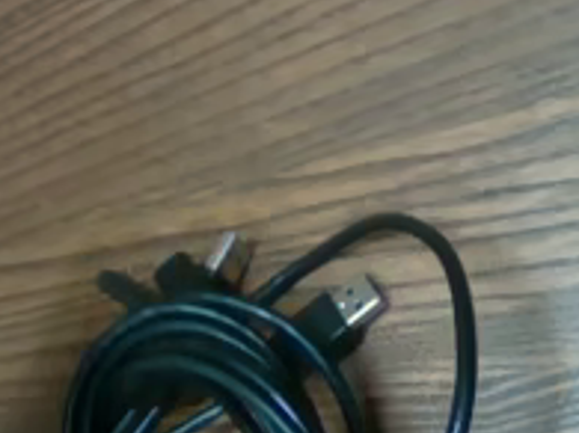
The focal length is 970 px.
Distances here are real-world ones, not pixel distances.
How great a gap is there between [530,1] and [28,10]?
19.4cm

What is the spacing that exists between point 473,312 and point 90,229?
0.145 metres

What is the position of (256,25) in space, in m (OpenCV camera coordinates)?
(-0.009, -0.061, 0.324)

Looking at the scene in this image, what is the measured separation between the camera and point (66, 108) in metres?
0.362

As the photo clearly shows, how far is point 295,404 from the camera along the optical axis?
0.875 ft

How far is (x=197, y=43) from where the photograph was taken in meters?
0.335

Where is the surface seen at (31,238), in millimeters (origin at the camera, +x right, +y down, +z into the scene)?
(-89, 9, 360)

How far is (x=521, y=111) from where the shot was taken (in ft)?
0.882

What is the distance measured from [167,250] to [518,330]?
0.124 m

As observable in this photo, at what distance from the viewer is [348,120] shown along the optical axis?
29.9 cm

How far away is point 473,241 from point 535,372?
0.041 metres

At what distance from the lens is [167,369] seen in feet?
0.943

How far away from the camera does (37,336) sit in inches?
13.81

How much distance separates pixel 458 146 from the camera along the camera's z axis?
27.7 centimetres

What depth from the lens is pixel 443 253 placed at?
0.889 feet

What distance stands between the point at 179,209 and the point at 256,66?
5.3 centimetres

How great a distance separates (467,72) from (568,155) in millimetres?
41

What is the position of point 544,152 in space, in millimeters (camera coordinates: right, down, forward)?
(71, -18, 263)
